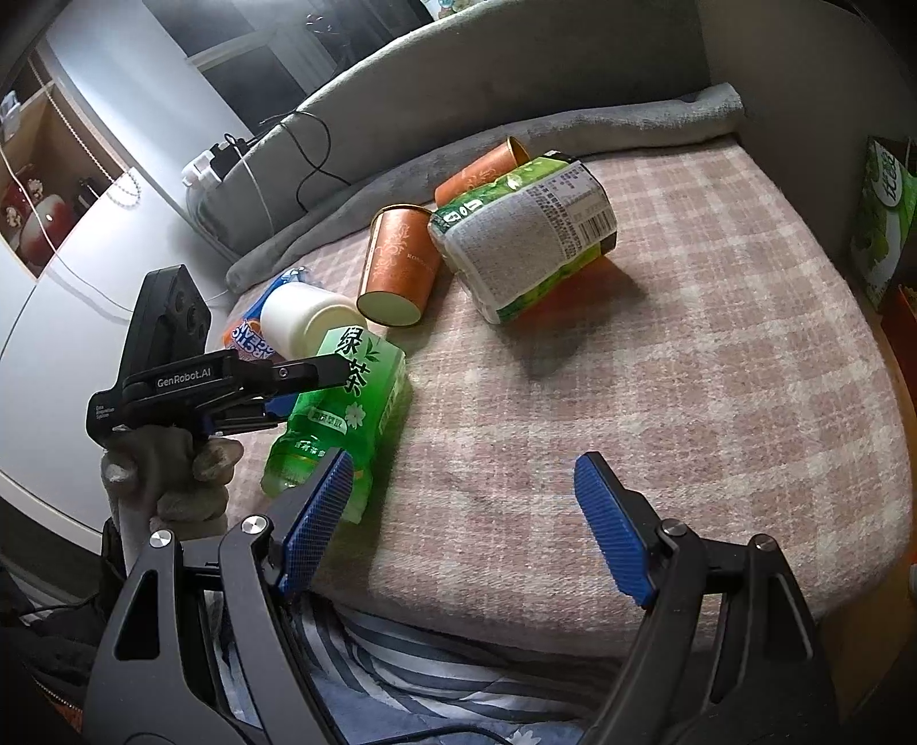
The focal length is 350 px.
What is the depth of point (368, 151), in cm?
39.5
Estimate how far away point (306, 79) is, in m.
0.82
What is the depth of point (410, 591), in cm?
16.5
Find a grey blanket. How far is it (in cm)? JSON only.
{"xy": [698, 117], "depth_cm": 21.5}
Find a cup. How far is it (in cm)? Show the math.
Position in the image: (402, 257)
Edge pixels: (366, 259), (436, 272)
Apparent span = sqrt((436 - 366)^2 + (272 - 259)^2) = 71 px
Real span ≈ 5.6 cm
Depth = focal length * real span / apparent span = 350 * 5.6 / 71 = 27.6 cm
